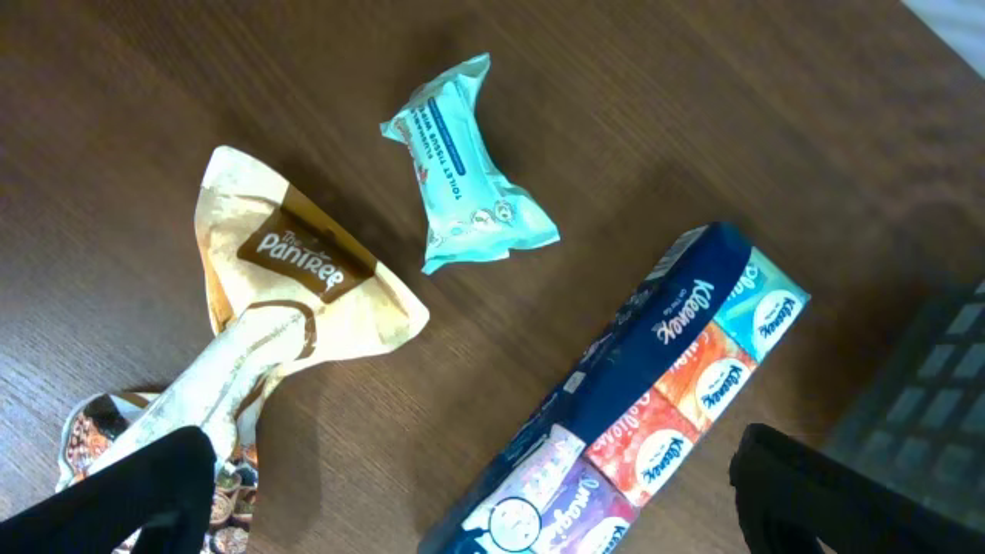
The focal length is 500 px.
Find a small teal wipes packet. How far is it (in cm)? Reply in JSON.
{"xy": [487, 220], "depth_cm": 28.2}
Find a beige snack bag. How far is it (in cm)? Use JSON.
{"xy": [313, 307], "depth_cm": 27.1}
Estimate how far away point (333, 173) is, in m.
0.320
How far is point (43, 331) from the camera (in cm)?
28.7
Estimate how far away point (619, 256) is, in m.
0.341
